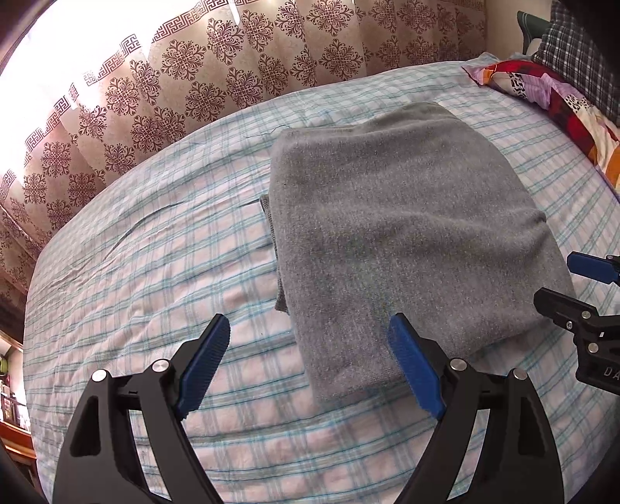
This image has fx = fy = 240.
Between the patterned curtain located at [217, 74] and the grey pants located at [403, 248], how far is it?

0.704m.

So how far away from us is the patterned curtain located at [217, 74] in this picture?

0.504m.

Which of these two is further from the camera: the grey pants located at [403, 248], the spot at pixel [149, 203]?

The spot at pixel [149, 203].

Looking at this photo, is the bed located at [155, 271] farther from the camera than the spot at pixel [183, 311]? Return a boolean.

True

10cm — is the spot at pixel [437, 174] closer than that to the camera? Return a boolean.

False

